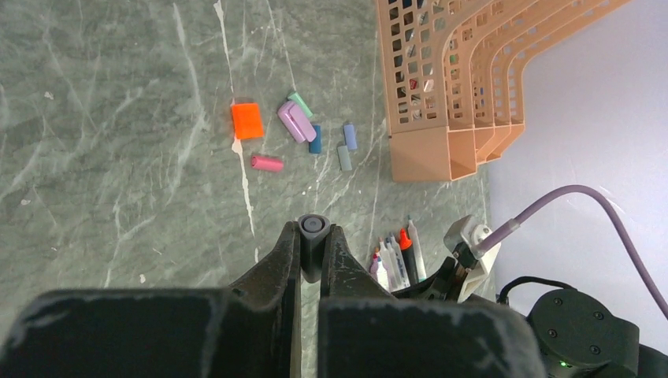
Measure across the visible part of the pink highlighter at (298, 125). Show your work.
Actual size ≈ 4.5 cm
Edges: (284, 104), (309, 141)
Size in the image = √((309 − 284)² + (141 − 104)²) = 45 px
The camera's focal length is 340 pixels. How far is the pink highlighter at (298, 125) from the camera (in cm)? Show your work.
Distance from the camera = focal length × actual size / size in the image = 340 × 4.5 / 45 = 34.0 cm
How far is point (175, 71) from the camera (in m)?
0.28
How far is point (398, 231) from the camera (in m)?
0.50
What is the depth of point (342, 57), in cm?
41.4
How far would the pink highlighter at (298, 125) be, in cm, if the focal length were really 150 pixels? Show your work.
Distance from the camera = focal length × actual size / size in the image = 150 × 4.5 / 45 = 15.0 cm
